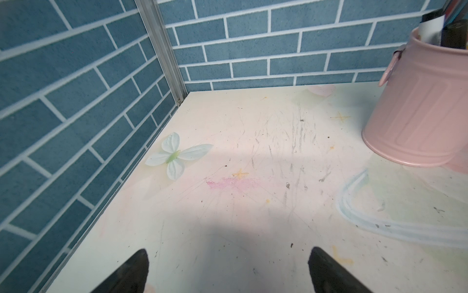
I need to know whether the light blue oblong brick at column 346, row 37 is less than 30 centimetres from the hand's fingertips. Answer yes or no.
No
